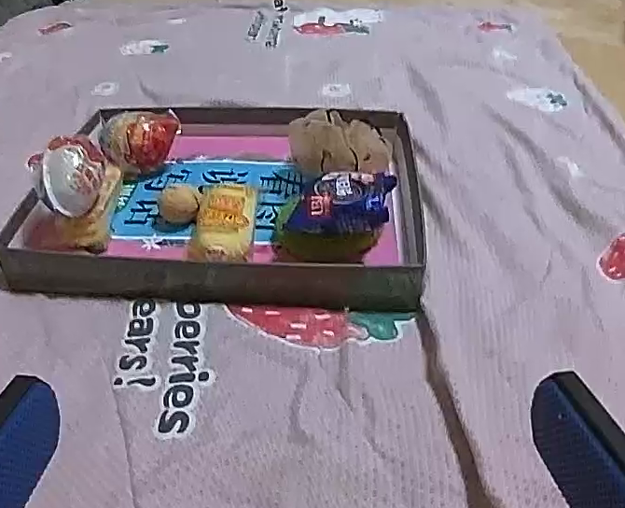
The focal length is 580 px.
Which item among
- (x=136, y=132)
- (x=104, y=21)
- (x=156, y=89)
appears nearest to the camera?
(x=136, y=132)

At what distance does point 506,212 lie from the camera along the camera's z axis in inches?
17.53

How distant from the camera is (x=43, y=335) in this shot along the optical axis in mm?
342

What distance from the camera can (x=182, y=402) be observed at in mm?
301

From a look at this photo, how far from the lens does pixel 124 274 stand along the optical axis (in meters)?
0.370

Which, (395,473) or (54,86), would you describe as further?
(54,86)

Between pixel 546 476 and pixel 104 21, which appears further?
pixel 104 21

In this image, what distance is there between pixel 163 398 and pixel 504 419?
183 mm

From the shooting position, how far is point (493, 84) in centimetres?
64.6

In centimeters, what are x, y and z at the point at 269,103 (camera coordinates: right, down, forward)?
(-4.6, -15.9, 59.1)

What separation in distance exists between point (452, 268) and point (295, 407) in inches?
6.22

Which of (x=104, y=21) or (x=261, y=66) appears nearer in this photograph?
(x=261, y=66)

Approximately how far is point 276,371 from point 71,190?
194 mm

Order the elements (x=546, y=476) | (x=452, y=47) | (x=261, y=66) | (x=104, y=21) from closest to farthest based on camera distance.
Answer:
1. (x=546, y=476)
2. (x=261, y=66)
3. (x=452, y=47)
4. (x=104, y=21)

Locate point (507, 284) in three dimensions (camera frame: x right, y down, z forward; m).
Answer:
(0.133, 0.022, 0.375)

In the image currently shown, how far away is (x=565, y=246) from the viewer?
40.6 cm

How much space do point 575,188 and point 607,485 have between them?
0.441 m

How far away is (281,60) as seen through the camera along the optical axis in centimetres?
69.6

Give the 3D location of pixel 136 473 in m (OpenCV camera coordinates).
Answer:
(-0.085, 0.109, 0.258)

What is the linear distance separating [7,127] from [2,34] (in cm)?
41.1

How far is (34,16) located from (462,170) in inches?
34.41

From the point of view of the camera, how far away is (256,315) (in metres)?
0.365

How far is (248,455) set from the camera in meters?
0.270
